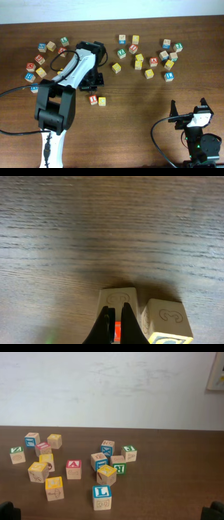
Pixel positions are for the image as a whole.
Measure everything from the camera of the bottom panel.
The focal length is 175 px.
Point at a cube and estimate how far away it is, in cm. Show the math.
Position in the image: (73, 468)
Endpoints: (73, 459), (73, 479)
Apparent size = 479 - 459 = 20 px
Real size ~ 4.2 cm
Depth = focal length * real size / apparent size = 175 * 4.2 / 20 = 36.8 cm
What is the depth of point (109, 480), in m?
0.35
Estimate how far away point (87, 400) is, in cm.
59.3
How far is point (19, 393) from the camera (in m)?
0.58
